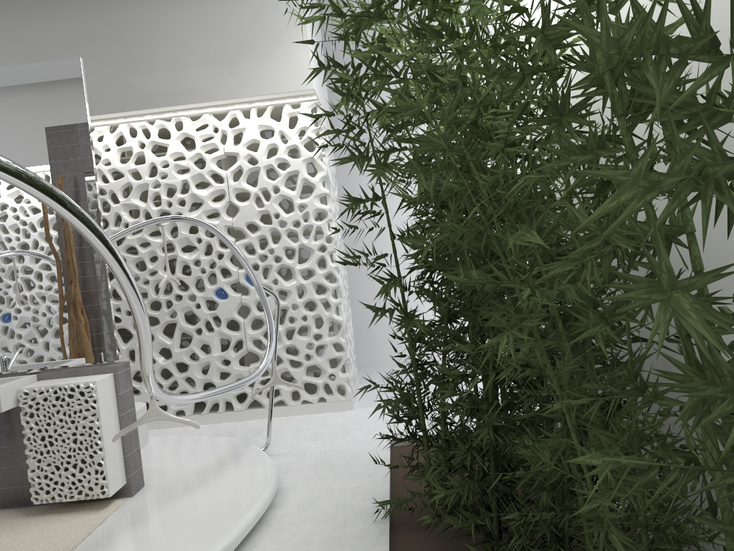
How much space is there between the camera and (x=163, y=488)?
13.7ft

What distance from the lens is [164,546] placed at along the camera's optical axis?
10.8 ft

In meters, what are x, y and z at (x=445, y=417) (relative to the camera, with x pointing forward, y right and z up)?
(4.07, 0.50, -0.91)

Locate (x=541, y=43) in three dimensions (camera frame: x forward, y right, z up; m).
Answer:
(1.70, 0.47, 0.62)

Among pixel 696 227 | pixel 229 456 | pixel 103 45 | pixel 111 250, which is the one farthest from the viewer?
pixel 103 45

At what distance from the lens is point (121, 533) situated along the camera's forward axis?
11.5 feet

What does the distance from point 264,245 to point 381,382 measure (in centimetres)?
214

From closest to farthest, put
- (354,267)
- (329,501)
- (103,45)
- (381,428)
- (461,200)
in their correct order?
(461,200) < (329,501) < (381,428) < (103,45) < (354,267)

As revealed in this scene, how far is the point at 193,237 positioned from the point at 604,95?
18.3 ft

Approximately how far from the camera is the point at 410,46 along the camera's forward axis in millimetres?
2439

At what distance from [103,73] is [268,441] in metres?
3.73

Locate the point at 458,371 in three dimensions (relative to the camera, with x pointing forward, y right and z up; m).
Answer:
(3.13, 0.45, -0.47)

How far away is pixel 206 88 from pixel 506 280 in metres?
5.00

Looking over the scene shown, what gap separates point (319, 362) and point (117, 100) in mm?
3165

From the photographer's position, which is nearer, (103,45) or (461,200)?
(461,200)

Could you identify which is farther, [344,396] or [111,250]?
[344,396]

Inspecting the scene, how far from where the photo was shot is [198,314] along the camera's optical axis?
6.42 meters

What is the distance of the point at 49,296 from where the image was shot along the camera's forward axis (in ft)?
13.7

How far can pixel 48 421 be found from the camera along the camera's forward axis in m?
3.80

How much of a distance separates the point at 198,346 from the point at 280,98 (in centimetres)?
261

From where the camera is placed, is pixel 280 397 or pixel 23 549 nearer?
pixel 23 549

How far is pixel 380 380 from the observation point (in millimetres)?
7722

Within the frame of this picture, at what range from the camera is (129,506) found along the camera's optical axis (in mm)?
3907
